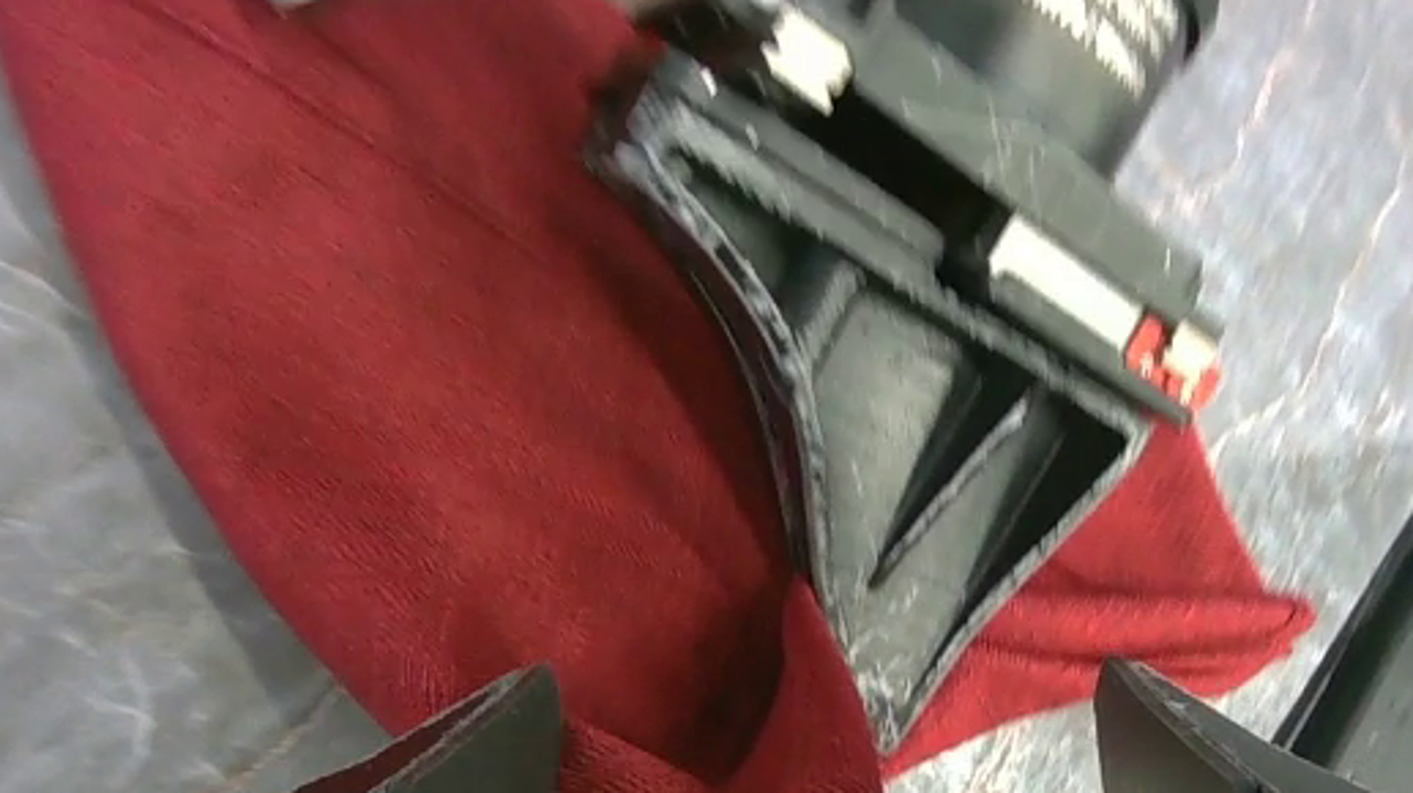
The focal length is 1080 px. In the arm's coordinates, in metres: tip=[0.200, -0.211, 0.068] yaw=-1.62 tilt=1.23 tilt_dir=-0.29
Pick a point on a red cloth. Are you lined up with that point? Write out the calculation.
Red cloth: pixel (435, 389)
Where the gripper would land if lowered straight down: (656, 736)
Offset right in the image: about -0.046 m
Offset up in the image: about 0.057 m
Image right, in the arm's axes = (cos(yaw), sin(yaw)) = (cos(-1.62), sin(-1.62)) = (-0.049, -0.999)
Image up, in the arm's axes = (-sin(yaw), cos(yaw)) = (0.999, -0.049)
Move = offset right * image right + offset up * image up = -0.046 * (-0.049, -0.999) + 0.057 * (0.999, -0.049) = (0.059, 0.043) m
Target = tip + move = (0.200, -0.211) + (0.059, 0.043) = (0.259, -0.168) m
Length of the move = sqrt(0.059^2 + 0.043^2) = 0.073 m
Lined up (within 0.02 m)? 0.073 >= 0.02, so no
